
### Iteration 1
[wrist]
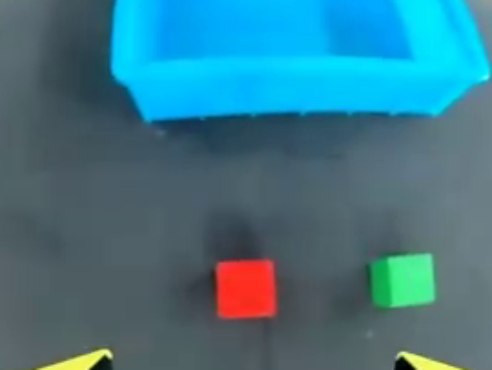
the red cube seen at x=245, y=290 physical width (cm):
3.3
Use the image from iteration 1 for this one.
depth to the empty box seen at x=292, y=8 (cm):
27.7

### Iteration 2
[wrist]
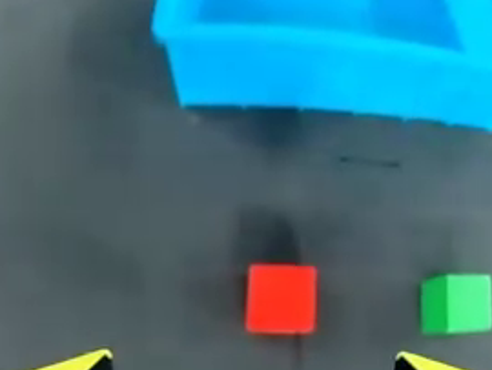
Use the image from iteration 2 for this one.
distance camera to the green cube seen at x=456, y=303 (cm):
17.3
